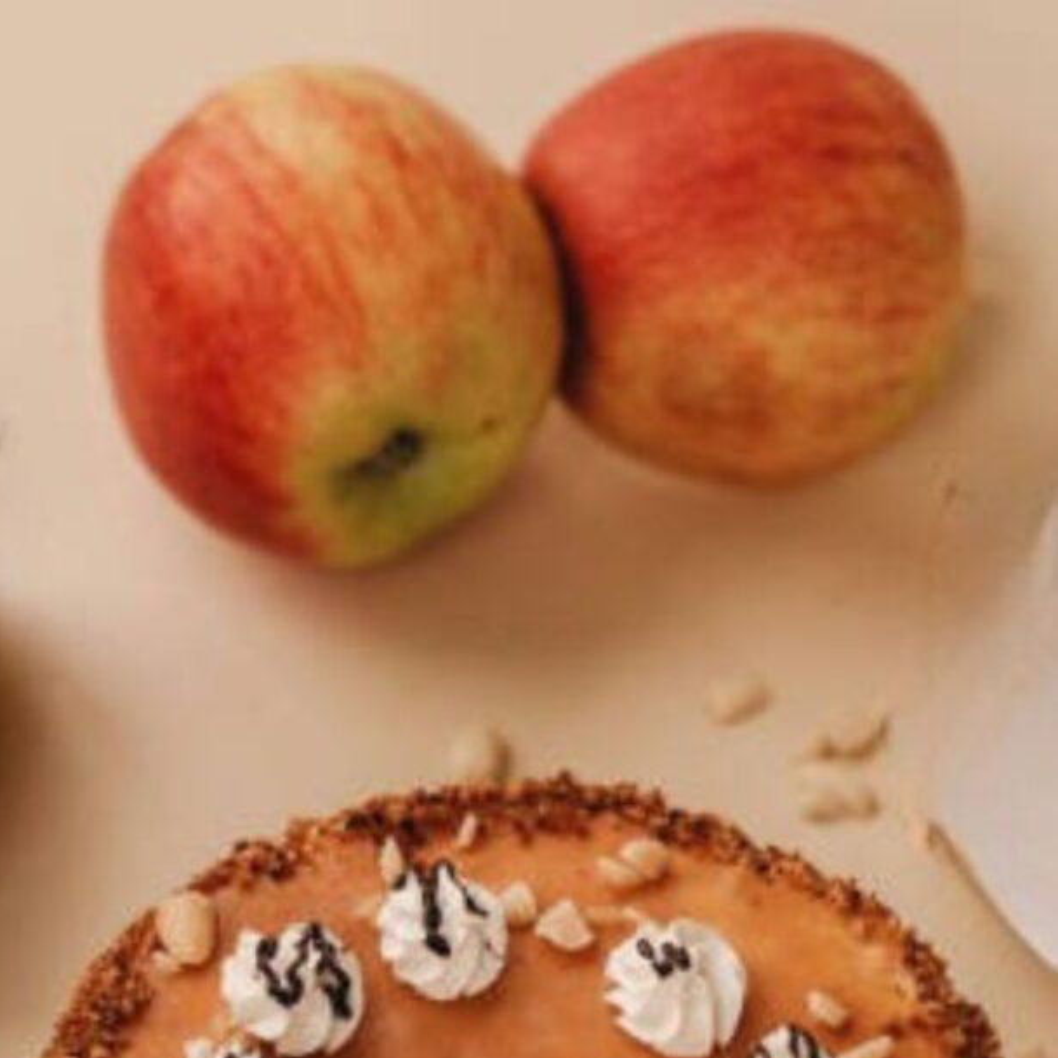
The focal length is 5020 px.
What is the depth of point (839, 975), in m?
0.805
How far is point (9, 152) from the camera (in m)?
0.981
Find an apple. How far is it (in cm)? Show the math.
Location: (327, 313)
Opposite edges: (266, 72), (391, 556)
Size in pixels = √((391 - 266)² + (556 - 72)²) = 500 px
Physical size ≈ 8.8 cm
Depth = focal length · physical size / size in pixels = 5020 · 8.8 / 500 = 88.4 cm
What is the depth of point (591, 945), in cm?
80.5
